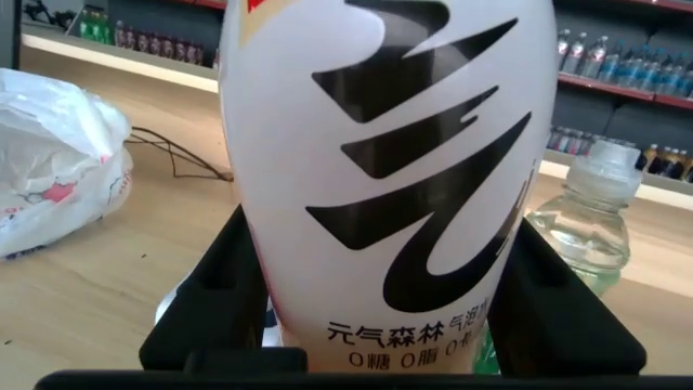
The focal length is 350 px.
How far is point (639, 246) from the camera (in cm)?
47.7
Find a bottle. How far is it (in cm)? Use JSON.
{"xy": [390, 184], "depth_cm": 6.0}
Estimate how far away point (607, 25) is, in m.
1.579
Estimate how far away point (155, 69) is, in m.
0.508
